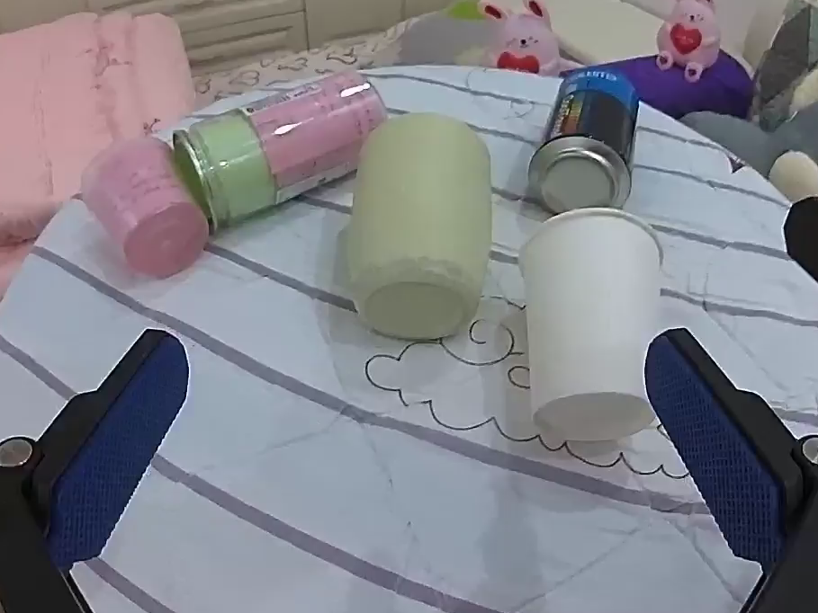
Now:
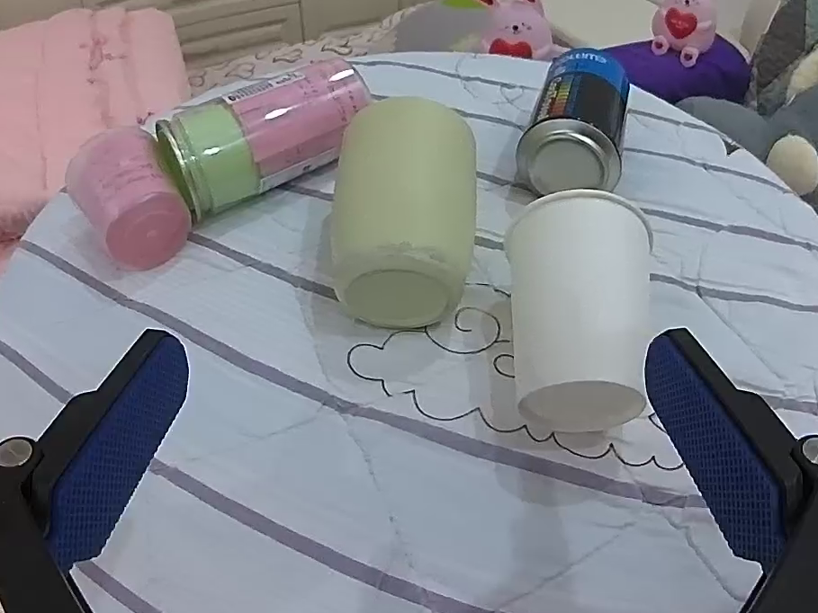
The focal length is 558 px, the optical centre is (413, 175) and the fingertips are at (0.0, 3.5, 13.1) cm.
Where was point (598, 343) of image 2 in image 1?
[611, 356]
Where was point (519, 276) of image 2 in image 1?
[534, 291]
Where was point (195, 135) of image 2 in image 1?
[214, 146]
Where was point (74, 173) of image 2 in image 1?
[89, 182]
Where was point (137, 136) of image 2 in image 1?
[154, 146]
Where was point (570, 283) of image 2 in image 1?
[584, 297]
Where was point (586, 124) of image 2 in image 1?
[597, 142]
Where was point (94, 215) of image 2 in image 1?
[111, 224]
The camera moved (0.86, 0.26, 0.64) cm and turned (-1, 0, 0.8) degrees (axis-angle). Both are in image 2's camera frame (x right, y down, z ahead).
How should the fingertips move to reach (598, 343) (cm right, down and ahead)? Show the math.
In image 1: (611, 356)
Lens distortion: too large to triangulate
Depth by eye ≈ 19.0 cm
Right of the camera ≈ 6.8 cm
Down from the camera ≈ 6.2 cm
Offset = (right, down, depth) − fingertips = (6.8, 6.2, 19.0) − (0.0, 3.5, 13.1) = (6.8, 2.7, 5.9) cm
Would closing now pinch that exact spot? no
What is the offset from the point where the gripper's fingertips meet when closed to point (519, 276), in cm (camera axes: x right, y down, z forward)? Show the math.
In image 1: (534, 291)
Lens distortion: too large to triangulate
Depth by eye ≈ 22.7 cm
Right of the camera = (x − centre x) × depth / focal length = (519 − 413) × 22.7 / 558 = 4.3 cm
Down from the camera = (y − centre y) × depth / focal length = (276 − 175) × 22.7 / 558 = 4.1 cm
Offset = (right, down, depth) − fingertips = (4.3, 4.1, 22.7) − (0.0, 3.5, 13.1) = (4.3, 0.6, 9.6) cm
Would closing now pinch that exact spot? no
